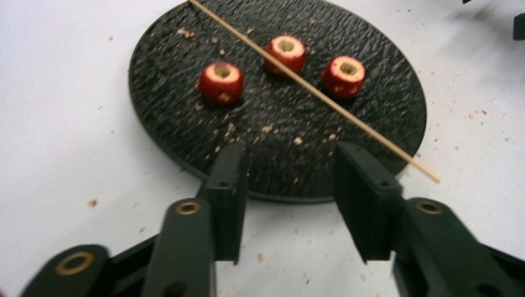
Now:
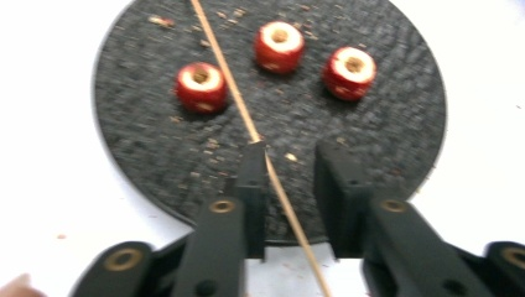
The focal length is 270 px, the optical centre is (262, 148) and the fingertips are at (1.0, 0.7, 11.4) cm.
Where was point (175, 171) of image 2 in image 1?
[198, 146]
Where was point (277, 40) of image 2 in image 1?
[284, 49]
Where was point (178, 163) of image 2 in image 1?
[202, 141]
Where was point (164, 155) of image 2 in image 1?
[189, 133]
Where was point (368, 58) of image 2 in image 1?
[359, 65]
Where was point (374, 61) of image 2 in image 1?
[364, 68]
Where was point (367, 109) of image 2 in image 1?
[360, 106]
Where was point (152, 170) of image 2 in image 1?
[180, 143]
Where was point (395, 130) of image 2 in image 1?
[385, 122]
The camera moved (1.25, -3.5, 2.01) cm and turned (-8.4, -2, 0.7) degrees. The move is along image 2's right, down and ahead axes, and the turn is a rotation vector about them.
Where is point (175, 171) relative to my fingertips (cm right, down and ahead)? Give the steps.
In image 1: (198, 146)
Lens distortion: small
With the camera's turn undone = (198, 146) rotated by (8.4, 2, -0.7) degrees = (207, 107)
Parallax in y = 107 − 171 = -64 px
Pixels from centre = 107 − 148 = -41 px
Depth = (focal length × move down − pixels from centre × move ahead) / parallax = (270 × (-3.5) − (-41) × 2.01) / (-64) = (-945 − (-82.41)) / (-64) = -862.59 / (-64) = 13.5 cm
Right of the camera = (x − centre x) × depth / focal length = (175 − 262) × 13.5 / 270 = -4.3 cm
Down from the camera = (y − centre y) × depth / focal length = (171 − 148) × 13.5 / 270 = 1.1 cm
From the fingertips = (right, down, depth) − fingertips = (-4.3, 1.1, 13.5) − (1.0, 0.7, 11.4) = (-5.3, 0.4, 2.1) cm
Would closing now pinch that exact spot? no
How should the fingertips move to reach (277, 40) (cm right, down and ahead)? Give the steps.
In image 1: (284, 49)
Lens distortion: small
With the camera's turn undone = (284, 49) rotated by (8.4, 2, -0.7) degrees = (294, 0)
Parallax in y = 0 − 40 = -40 px
Pixels from centre = 0 − 148 = -148 px
Depth = (focal length × move down − pixels from centre × move ahead) / parallax = (270 × (-3.5) − (-148) × 2.01) / (-40) = (-945 − (-297.48)) / (-40) = -647.52 / (-40) = 16.2 cm
Right of the camera = (x − centre x) × depth / focal length = (277 − 262) × 16.2 / 270 = 0.9 cm
Down from the camera = (y − centre y) × depth / focal length = (40 − 148) × 16.2 / 270 = -6.5 cm
From the fingertips = (right, down, depth) − fingertips = (0.9, -6.5, 16.2) − (1.0, 0.7, 11.4) = (-0.1, -7.2, 4.8) cm
Would closing now pinch that exact spot? no
